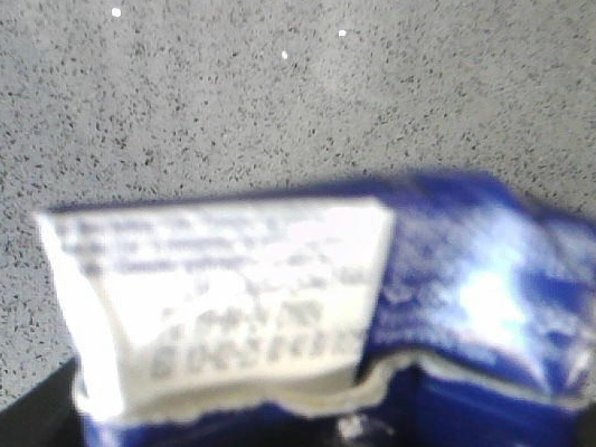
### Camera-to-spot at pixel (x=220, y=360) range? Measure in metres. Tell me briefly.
Roughly 0.066 metres.

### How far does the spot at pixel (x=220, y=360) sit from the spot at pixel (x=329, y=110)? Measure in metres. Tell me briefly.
About 0.249 metres, straight-line.

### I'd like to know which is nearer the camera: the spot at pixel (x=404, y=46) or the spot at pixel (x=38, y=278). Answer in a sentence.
That's the spot at pixel (x=38, y=278).

